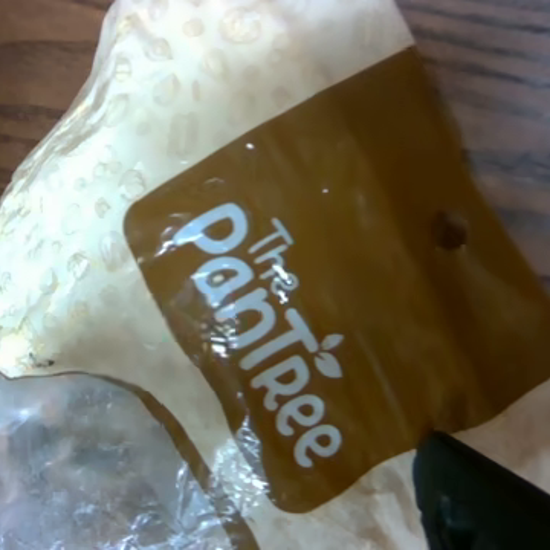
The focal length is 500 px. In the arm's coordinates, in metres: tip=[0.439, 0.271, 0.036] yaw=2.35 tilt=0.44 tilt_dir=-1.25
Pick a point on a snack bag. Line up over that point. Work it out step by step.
Snack bag: at (249, 298)
Going straight down, the gripper lands at: (229, 422)
Error right in the picture ≈ 0.003 m
Error up in the picture ≈ 0.028 m
Picture right, in the arm's axes = (cos(yaw), sin(yaw)) = (cos(2.35), sin(2.35)) = (-0.703, 0.711)
Picture up, in the arm's axes = (-sin(yaw), cos(yaw)) = (-0.711, -0.703)
Move = error right × picture right + error up × picture up = 0.003 × (-0.703, 0.711) + 0.028 × (-0.711, -0.703) = (-0.022, -0.018) m
Target = tip + move = (0.439, 0.271) + (-0.022, -0.018) = (0.417, 0.253) m
Length of the move = √((-0.022)² + (-0.018)²) = 0.028 m
Lined up already (within 0.02 m)? 0.028 ≥ 0.02, so no
